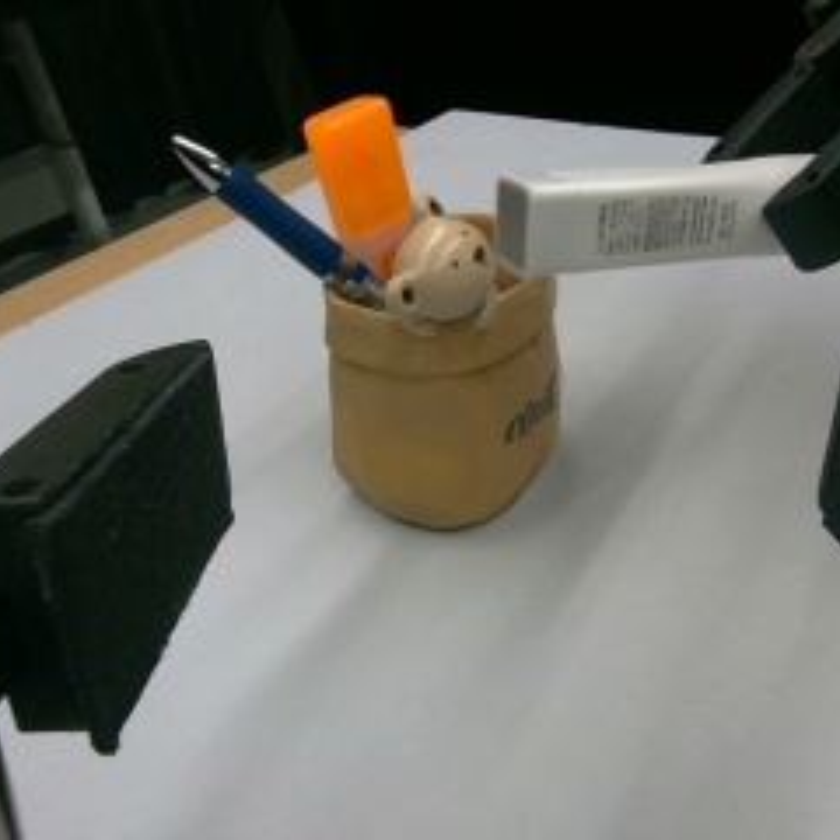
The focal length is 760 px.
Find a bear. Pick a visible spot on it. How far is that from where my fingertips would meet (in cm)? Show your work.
Where the fingertips would meet: at (539, 434), depth ≈ 11.2 cm
Bear: at (439, 274), depth ≈ 19.4 cm
Ahead = object depth - fingertip depth = 19.4 - 11.2 = 8.2 cm
Right of the fingertips ≈ -1.8 cm
Down from the fingertips ≈ -3.9 cm
Total distance = √(ahead² + right² + down²) = √(8.2² + (-1.8)² + (-3.9)²) = 9.3 cm
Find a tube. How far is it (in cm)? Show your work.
Position in the image: (649, 215)
Edges: (497, 226), (766, 208)
Size in pixels = √((766 - 497)² + (226 - 208)²) = 270 px
Actual size ≈ 6.4 cm
Distance = focal length × actual size / size in pixels = 760 × 6.4 / 270 = 18.0 cm
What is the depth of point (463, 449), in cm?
23.3
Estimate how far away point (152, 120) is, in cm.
227.7
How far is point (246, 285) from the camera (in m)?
0.417
